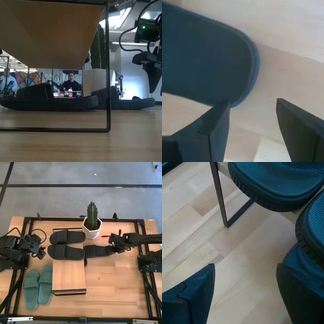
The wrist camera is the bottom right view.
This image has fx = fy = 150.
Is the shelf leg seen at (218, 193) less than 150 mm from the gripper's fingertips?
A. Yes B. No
A. Yes
